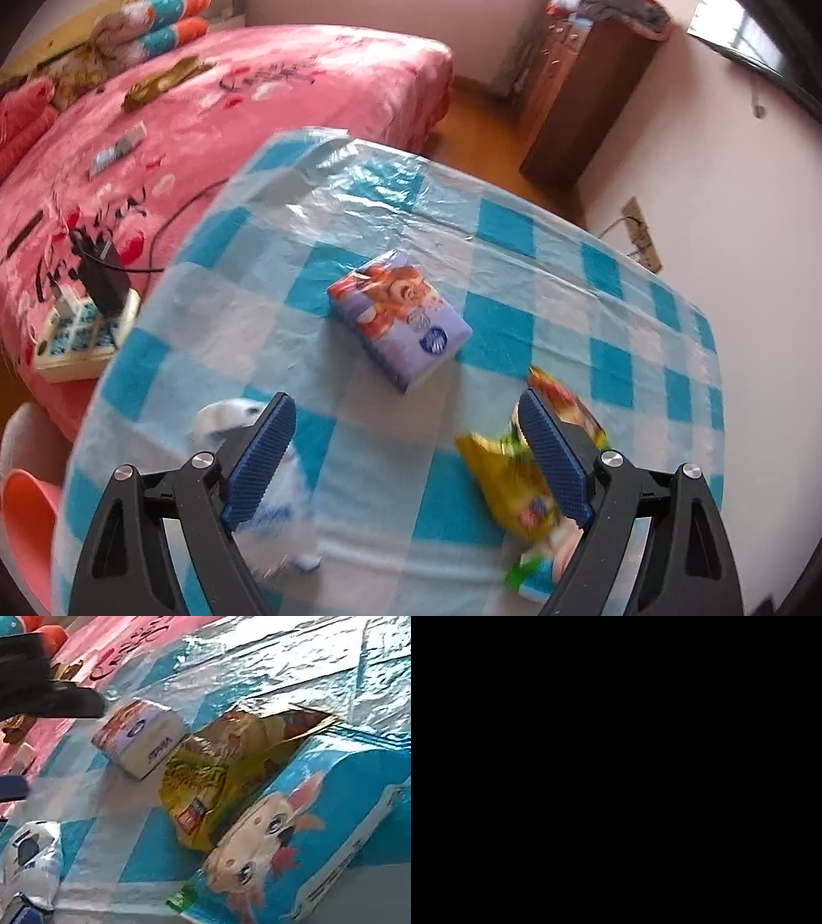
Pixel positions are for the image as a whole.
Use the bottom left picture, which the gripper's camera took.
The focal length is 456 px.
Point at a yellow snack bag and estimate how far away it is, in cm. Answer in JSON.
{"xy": [228, 763], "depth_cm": 21.7}
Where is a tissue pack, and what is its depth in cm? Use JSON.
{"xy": [139, 733], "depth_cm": 30.1}
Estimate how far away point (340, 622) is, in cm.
31.1
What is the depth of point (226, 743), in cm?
22.3
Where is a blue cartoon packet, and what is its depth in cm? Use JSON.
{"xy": [302, 837], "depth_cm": 15.1}
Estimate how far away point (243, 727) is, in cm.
22.2
